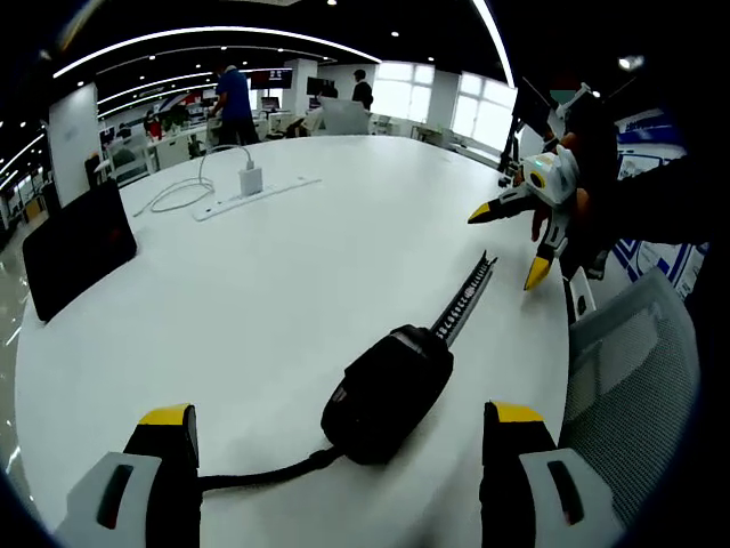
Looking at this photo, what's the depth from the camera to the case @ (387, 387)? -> about 0.10 metres
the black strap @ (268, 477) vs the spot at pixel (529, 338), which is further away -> the spot at pixel (529, 338)
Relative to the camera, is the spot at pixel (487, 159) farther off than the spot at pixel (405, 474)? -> yes
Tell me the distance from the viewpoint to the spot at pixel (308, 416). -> about 0.16 metres
